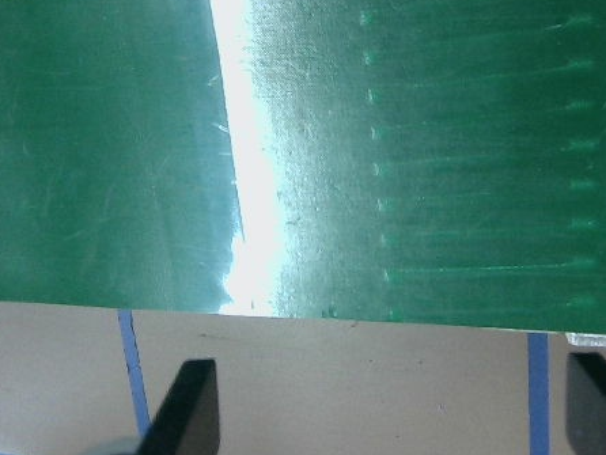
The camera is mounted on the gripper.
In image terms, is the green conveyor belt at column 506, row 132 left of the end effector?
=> no
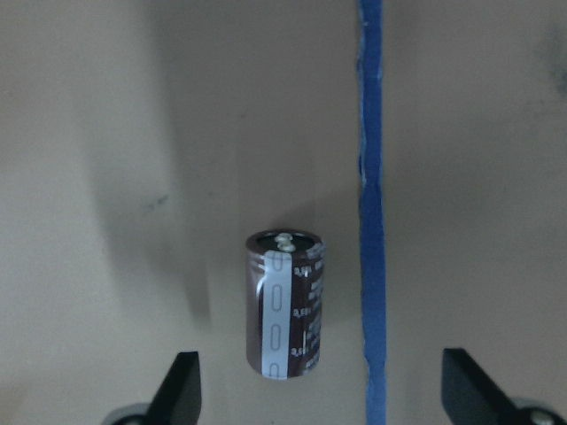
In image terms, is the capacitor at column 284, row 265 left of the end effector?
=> yes
